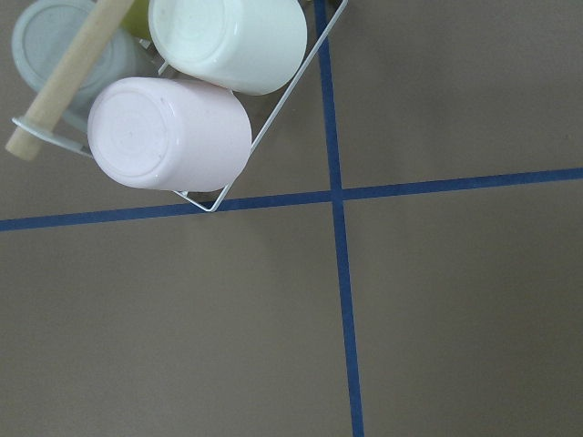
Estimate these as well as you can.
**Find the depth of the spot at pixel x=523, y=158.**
Roughly 37.3 centimeters.

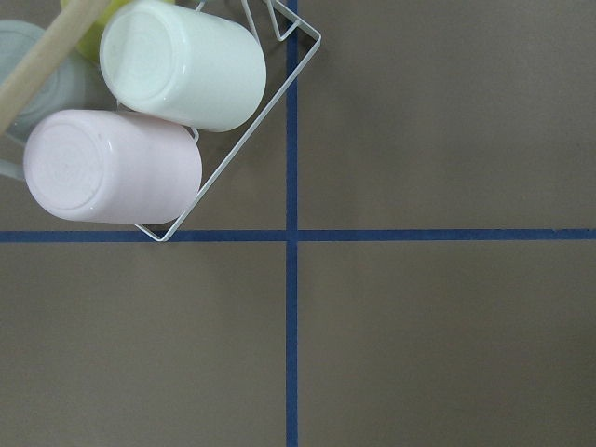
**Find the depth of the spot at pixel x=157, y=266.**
Roughly 38.2 centimeters.

